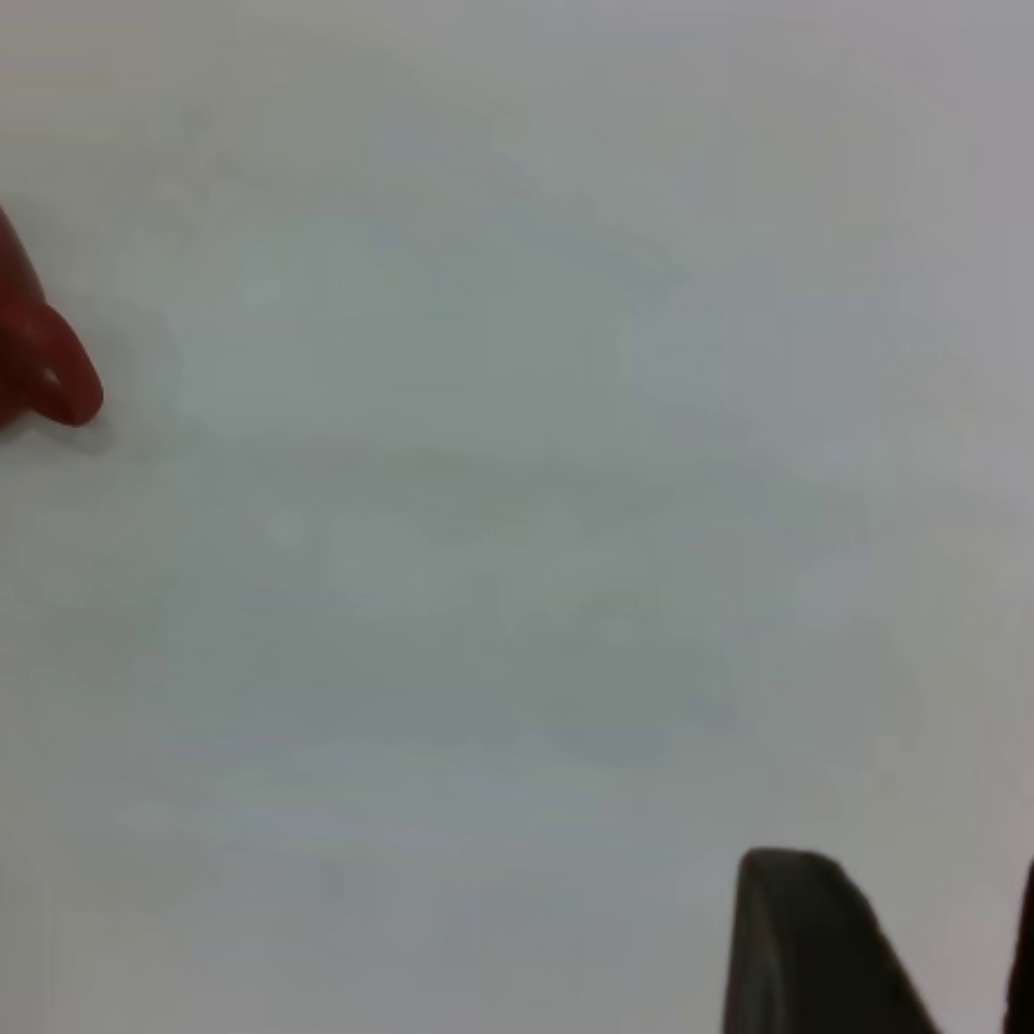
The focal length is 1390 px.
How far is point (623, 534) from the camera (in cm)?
56.4
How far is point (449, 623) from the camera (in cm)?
54.3
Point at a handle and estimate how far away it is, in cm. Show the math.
Location: (58, 380)
Endpoints: (11, 293), (80, 423)
Size in pixels = √((80 − 11)² + (423 − 293)²) = 147 px
True size ≈ 6.0 cm
Distance = focal length × true size / size in pixels = 1390 × 6.0 / 147 = 56.7 cm
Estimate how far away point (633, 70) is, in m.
0.690
